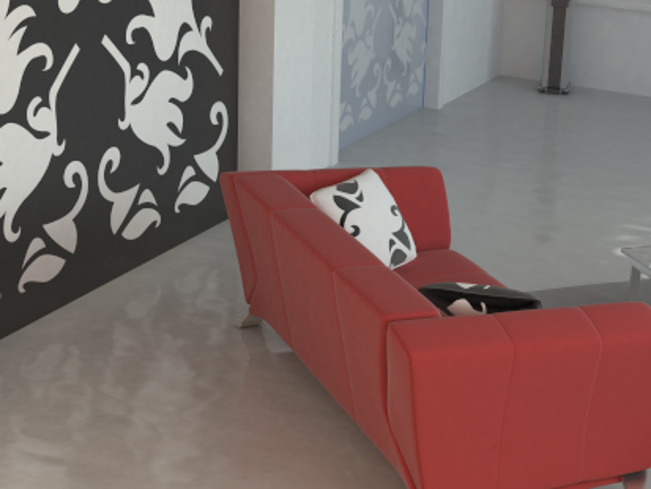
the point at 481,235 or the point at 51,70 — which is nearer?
the point at 51,70

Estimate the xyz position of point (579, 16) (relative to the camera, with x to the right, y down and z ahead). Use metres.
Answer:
(1.81, -1.62, 9.83)

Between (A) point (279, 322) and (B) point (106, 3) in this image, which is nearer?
(A) point (279, 322)

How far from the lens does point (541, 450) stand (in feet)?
14.3

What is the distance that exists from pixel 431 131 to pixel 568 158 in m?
0.93

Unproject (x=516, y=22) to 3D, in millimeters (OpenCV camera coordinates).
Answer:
(1390, -1612, 10066)

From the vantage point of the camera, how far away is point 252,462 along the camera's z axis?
4805mm

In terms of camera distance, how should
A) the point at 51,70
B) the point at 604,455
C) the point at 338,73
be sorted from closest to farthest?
1. the point at 604,455
2. the point at 51,70
3. the point at 338,73

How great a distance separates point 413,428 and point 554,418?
0.48 m

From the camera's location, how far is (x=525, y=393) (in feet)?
13.9

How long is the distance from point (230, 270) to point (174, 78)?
92 cm

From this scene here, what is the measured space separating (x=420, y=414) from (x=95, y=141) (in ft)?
7.99

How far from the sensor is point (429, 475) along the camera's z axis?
422 centimetres

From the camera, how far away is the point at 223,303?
20.0 feet

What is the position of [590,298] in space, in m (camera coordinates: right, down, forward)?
(1.18, 0.24, 6.20)

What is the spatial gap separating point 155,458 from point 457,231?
2.65 metres

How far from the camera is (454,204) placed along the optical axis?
7422mm

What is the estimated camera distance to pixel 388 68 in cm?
870

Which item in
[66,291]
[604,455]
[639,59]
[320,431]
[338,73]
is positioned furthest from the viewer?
[639,59]

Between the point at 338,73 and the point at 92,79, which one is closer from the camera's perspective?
the point at 92,79

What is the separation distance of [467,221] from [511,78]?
3.26 meters

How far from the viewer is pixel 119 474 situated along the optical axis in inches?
186

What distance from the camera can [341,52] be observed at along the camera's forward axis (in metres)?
7.83
